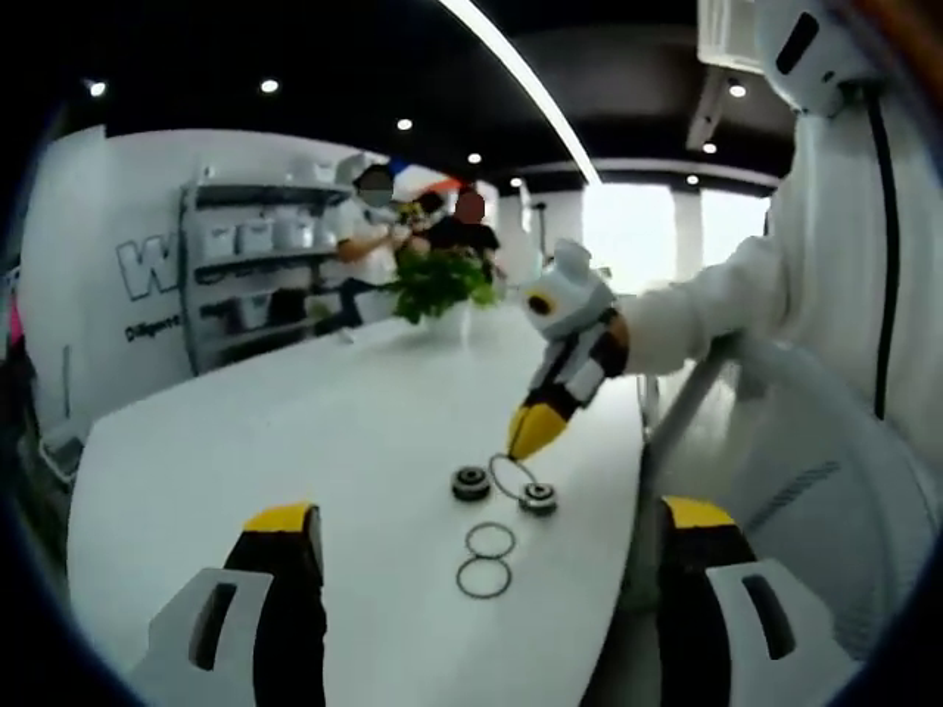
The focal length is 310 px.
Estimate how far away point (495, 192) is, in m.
4.90
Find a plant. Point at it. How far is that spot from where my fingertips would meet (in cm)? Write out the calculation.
Where the fingertips would meet: pixel (490, 507), depth ≈ 11.6 cm
Plant: pixel (436, 280), depth ≈ 89.0 cm
Ahead = object depth - fingertip depth = 89.0 - 11.6 = 77.4 cm
Right of the fingertips ≈ -13.5 cm
Down from the fingertips ≈ -29.4 cm
Straight-line distance = √(ahead² + right² + down²) = √(77.4² + (-13.5)² + (-29.4)²) = 83.9 cm
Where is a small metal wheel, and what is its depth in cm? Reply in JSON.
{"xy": [469, 482], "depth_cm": 30.8}
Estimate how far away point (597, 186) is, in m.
4.40
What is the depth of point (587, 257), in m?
0.25
